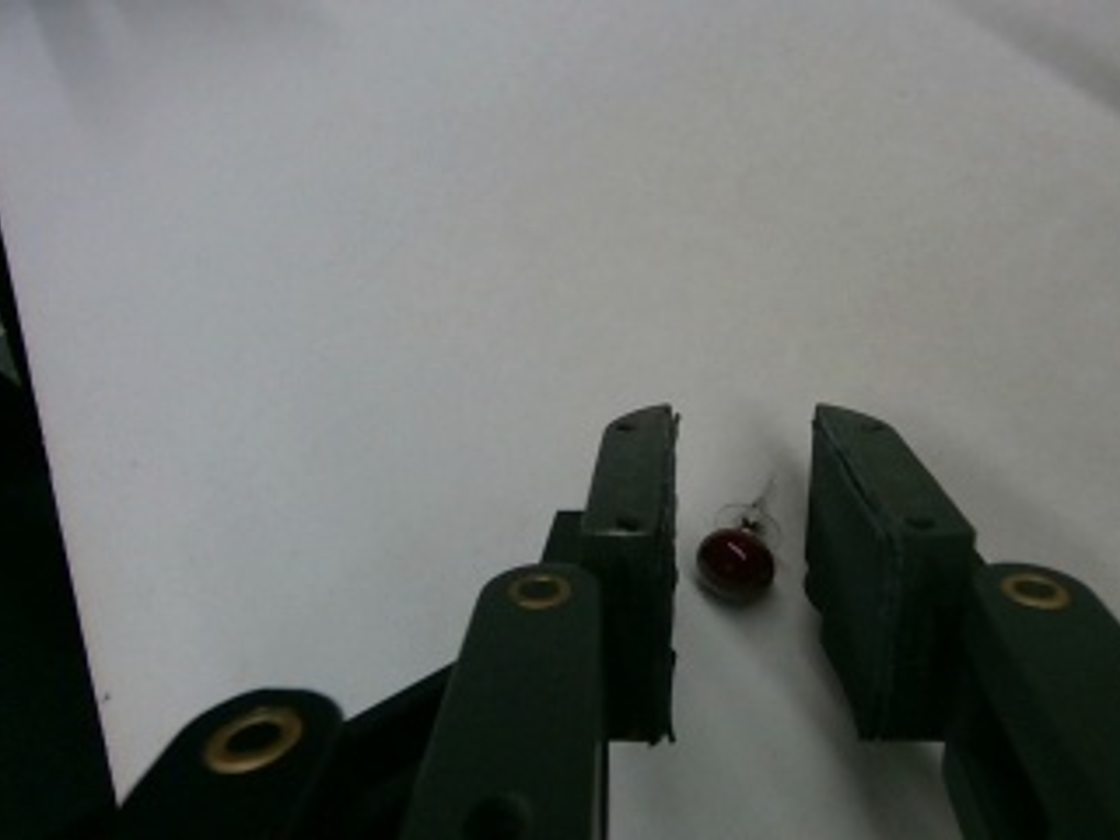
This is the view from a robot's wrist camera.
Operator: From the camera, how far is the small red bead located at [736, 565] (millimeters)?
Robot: 106 mm.
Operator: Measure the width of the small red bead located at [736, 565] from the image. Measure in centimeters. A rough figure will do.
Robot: 1 cm.
